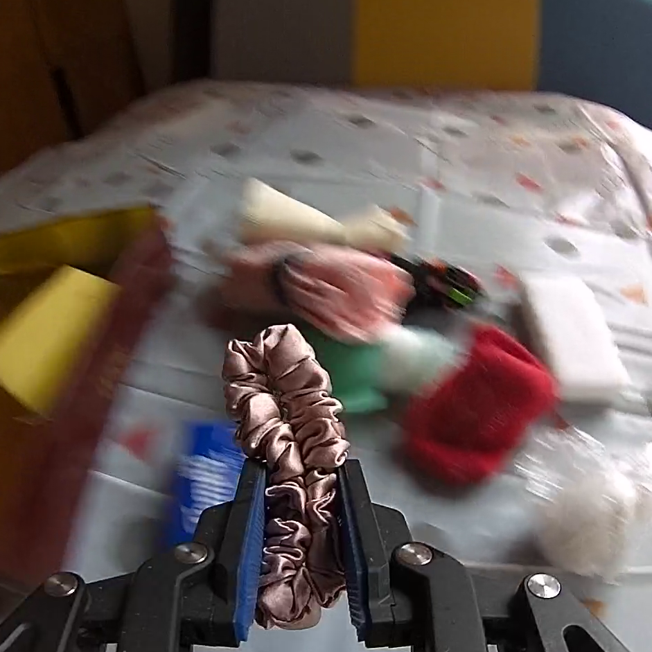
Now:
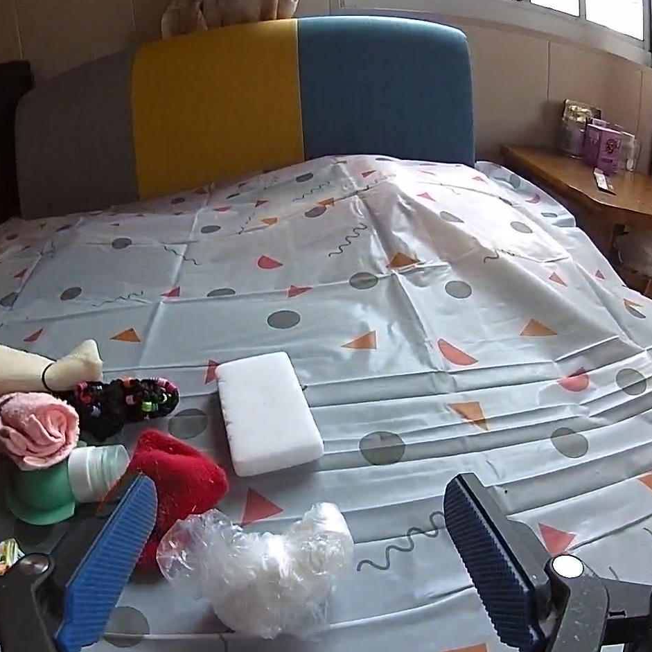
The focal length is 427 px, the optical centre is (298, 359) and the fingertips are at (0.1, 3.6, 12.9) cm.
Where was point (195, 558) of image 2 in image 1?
[565, 478]
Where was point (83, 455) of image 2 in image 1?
[401, 335]
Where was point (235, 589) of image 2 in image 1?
[588, 520]
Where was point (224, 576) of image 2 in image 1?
[590, 503]
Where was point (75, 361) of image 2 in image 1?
[372, 225]
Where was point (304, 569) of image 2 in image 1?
[640, 510]
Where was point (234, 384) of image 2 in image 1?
[547, 300]
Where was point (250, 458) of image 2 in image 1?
[568, 381]
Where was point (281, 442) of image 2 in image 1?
[593, 372]
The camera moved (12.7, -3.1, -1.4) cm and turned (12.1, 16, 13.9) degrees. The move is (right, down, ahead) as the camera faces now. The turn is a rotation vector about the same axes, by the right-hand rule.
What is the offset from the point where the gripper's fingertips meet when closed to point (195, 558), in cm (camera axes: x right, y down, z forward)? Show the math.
Same point in image 1: (565, 478)
Lens distortion: too large to triangulate
Depth ≈ 17.7 cm
Right of the camera ≈ -4.7 cm
Down from the camera ≈ 9.2 cm
Offset = (right, down, depth) - fingertips = (-4.7, 9.2, 17.7) - (0.1, 3.6, 12.9) = (-4.8, 5.6, 4.8) cm
Is that point where the fingertips would close? no
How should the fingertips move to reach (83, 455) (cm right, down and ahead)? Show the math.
Same point in image 1: (401, 335)
Lens distortion: too large to triangulate
Depth ≈ 23.7 cm
Right of the camera ≈ -13.4 cm
Down from the camera ≈ 6.0 cm
Offset = (right, down, depth) - fingertips = (-13.4, 6.0, 23.7) - (0.1, 3.6, 12.9) = (-13.5, 2.4, 10.8) cm
Is that point where the fingertips would close? no
